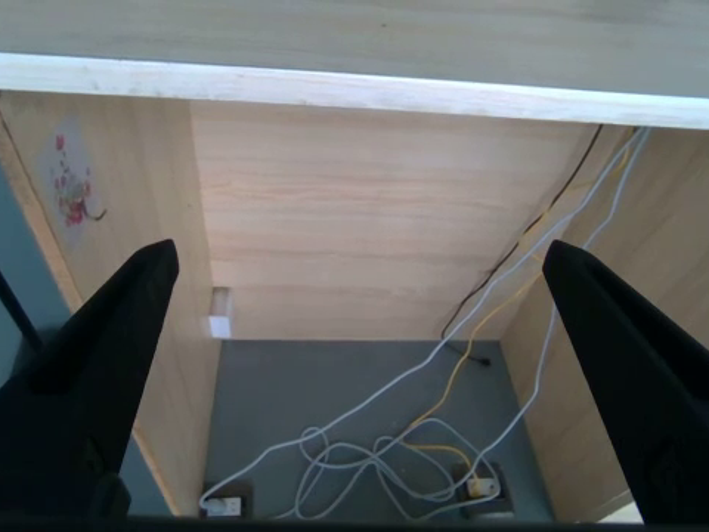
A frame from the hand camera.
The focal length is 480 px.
<question>What's farther from the viewpoint: point x=302, y=340 or point x=272, y=179?</question>
<answer>point x=302, y=340</answer>
<question>Where along the depth axis is point x=471, y=104, counting from the camera in centimetres? Roughly is fine. Digits only.</question>
<answer>21</answer>
<question>Give me the range from the camera to point x=508, y=489. In centimetres, please. Roughly is fine. Digits only.</question>
<answer>111</answer>
<question>Does point x=613, y=367 sit beyond the 30 cm mark from the camera?</question>
<answer>no</answer>
<question>From where this photo was taken, how far away is point x=361, y=303 in centimetres? Roughly is fine. Digits only.</question>
<answer>119</answer>
